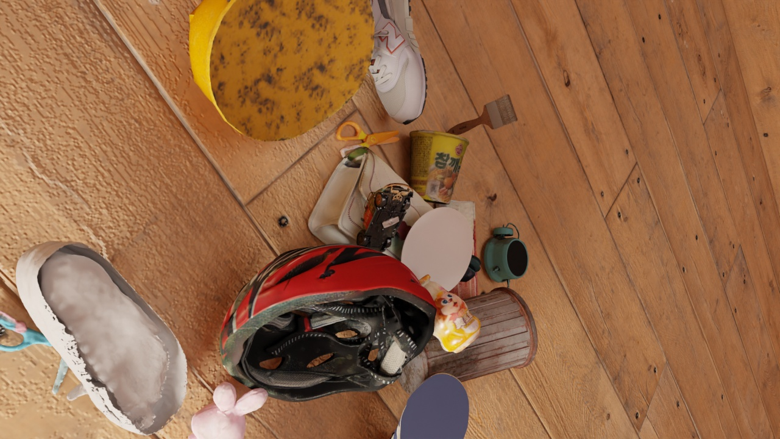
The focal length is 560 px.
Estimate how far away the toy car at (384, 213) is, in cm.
72.7
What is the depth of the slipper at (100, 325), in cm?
56.4
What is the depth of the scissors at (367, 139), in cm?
86.7
